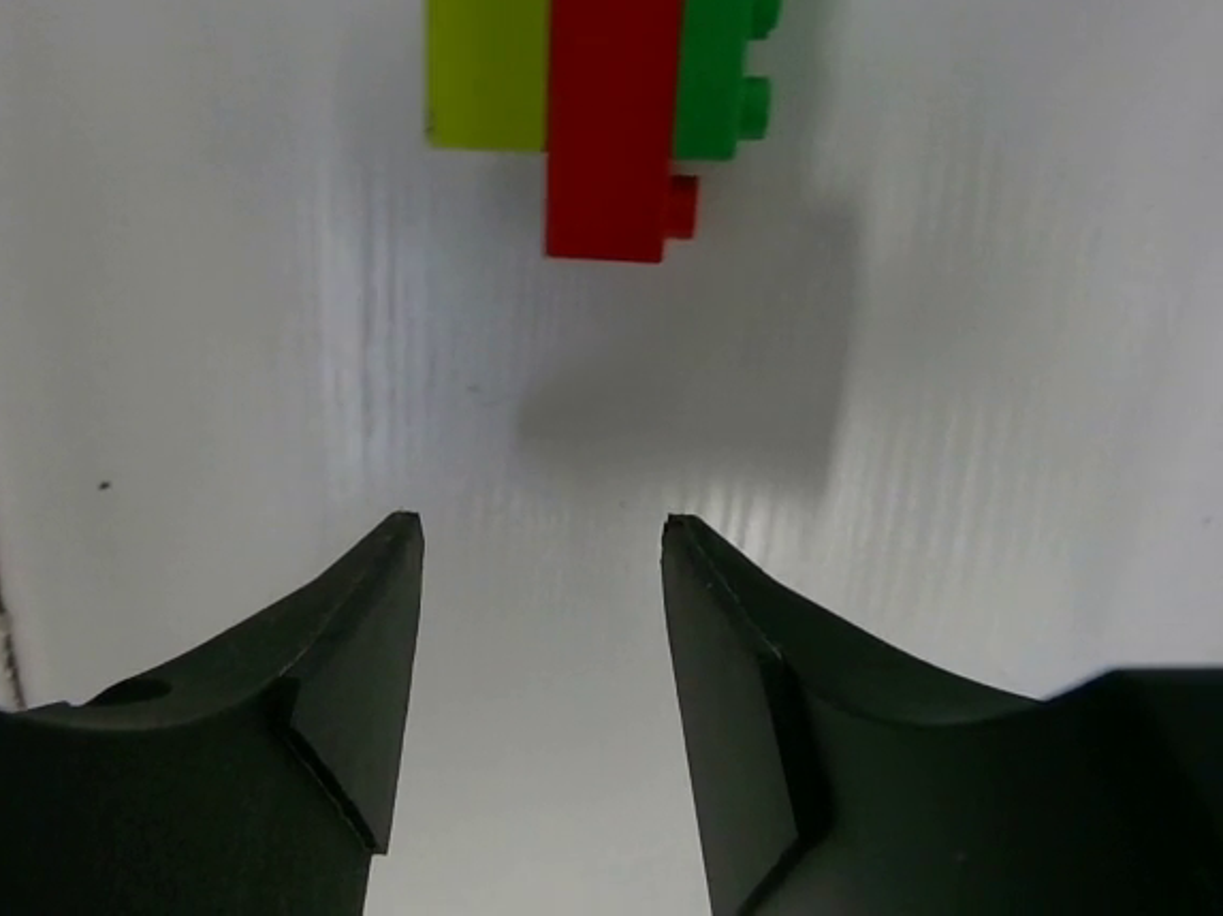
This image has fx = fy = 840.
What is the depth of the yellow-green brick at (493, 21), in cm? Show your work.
Actual size ≈ 1.7 cm
Opposite edges: (427, 21), (547, 21)
Size in the image = 547 - 427 = 120 px
Depth = focal length × actual size / size in the image = 840 × 1.7 / 120 = 11.9 cm
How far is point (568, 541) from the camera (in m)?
0.18
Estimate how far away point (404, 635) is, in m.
0.13
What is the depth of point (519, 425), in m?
0.17
